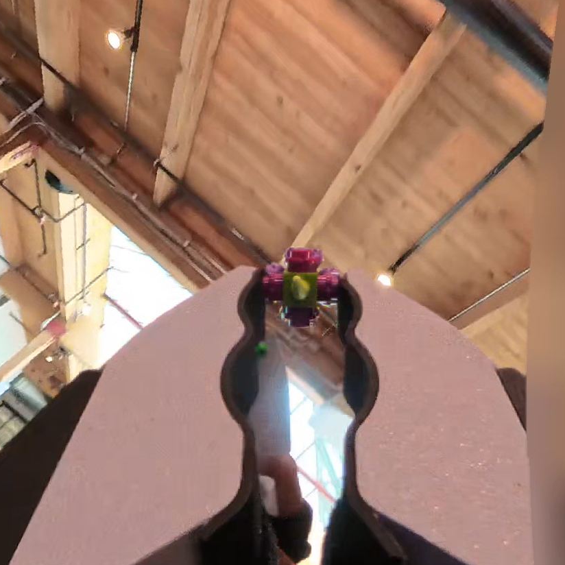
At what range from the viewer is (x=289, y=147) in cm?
387.8

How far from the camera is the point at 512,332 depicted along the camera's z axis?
360.3cm

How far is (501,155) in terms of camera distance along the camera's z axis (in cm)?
291.1

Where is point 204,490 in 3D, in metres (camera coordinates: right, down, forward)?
(-0.010, 0.028, 0.072)

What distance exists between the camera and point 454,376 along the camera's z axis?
9.0 centimetres

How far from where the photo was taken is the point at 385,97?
3.152m

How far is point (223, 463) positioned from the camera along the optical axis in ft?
0.249

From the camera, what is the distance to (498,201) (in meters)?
3.092

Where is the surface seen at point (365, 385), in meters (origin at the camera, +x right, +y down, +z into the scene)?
(0.014, 0.018, 0.092)

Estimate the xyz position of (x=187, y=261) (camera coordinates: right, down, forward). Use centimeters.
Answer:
(-79.9, -15.9, 483.0)

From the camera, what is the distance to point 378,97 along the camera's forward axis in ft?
10.419

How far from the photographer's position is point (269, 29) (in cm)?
337.3
